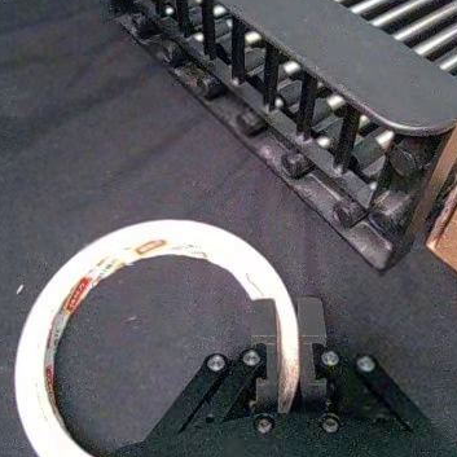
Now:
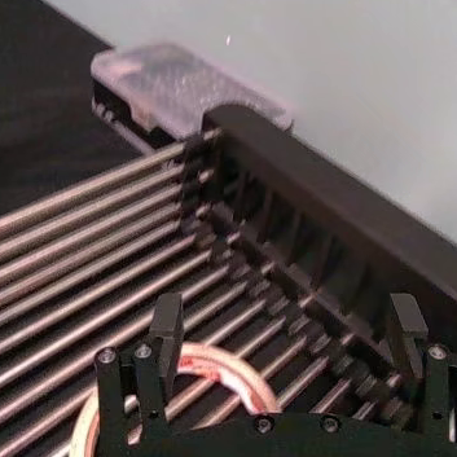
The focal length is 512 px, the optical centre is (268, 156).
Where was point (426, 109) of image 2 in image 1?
out of view
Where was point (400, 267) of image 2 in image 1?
out of view
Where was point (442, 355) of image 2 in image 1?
on the gripper
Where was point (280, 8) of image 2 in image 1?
out of view
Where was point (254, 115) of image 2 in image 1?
out of view
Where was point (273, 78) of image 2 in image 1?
out of view
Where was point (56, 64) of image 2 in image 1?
out of view
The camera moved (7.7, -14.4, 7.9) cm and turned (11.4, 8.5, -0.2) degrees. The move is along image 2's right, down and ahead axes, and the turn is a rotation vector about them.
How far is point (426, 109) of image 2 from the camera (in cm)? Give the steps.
In image 1: out of view, so can't triangulate
Estimated depth ≈ 32.7 cm
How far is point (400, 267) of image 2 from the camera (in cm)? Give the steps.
In image 1: out of view, so can't triangulate
Estimated depth ≈ 24.2 cm
